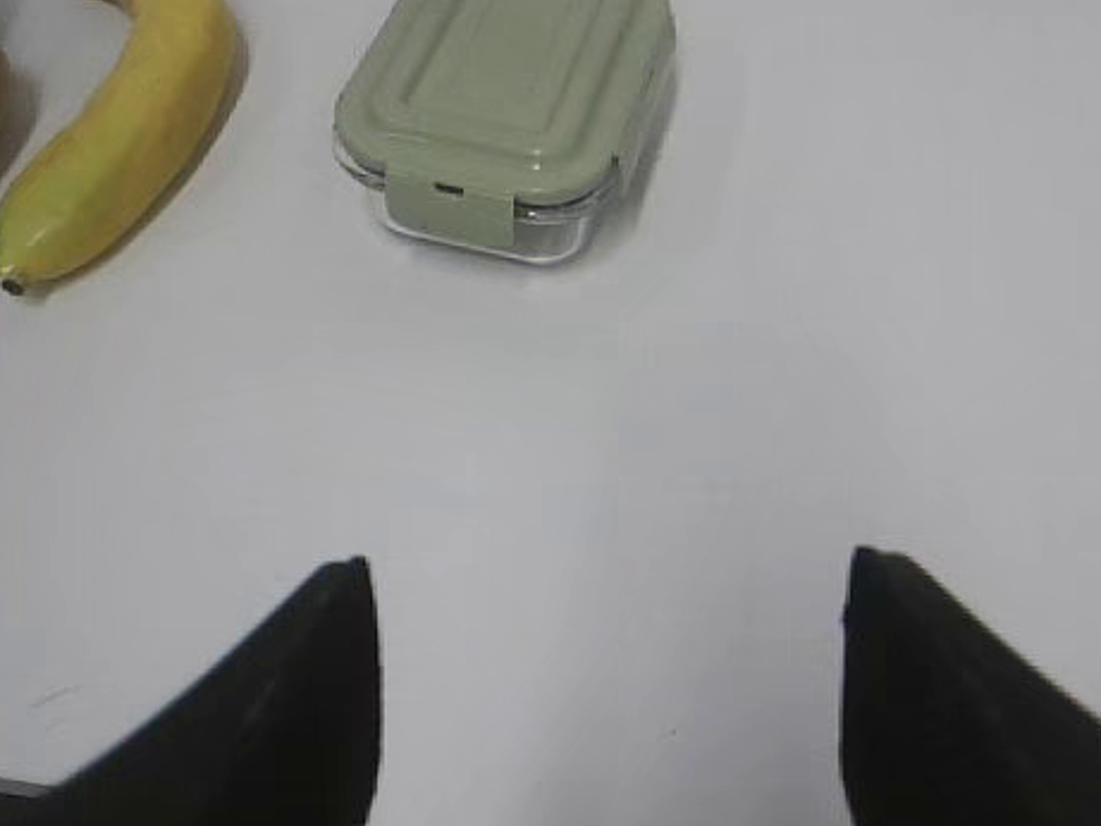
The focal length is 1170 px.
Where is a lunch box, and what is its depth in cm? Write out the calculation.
Pixel: (505, 89)
Endpoints: (360, 66), (657, 126)
Size in pixels = √((657 - 360)² + (126 - 66)²) = 303 px
Real size ≈ 11.1 cm
Distance = focal length × real size / size in pixels = 1170 × 11.1 / 303 = 42.9 cm
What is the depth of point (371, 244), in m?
0.455
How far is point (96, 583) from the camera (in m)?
0.369
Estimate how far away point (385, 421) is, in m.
0.408
